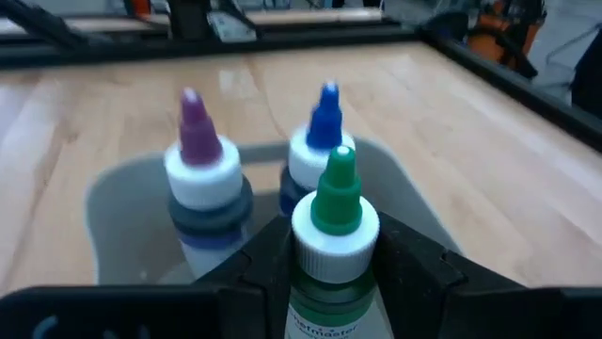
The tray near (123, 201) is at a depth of 0.132m.
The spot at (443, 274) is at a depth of 0.063m.
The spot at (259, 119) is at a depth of 0.311m.
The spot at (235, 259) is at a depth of 0.070m.
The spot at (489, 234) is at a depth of 0.221m.
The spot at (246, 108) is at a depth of 0.325m.
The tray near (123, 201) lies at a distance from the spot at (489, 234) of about 0.234m.
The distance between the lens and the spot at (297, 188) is 0.128m.
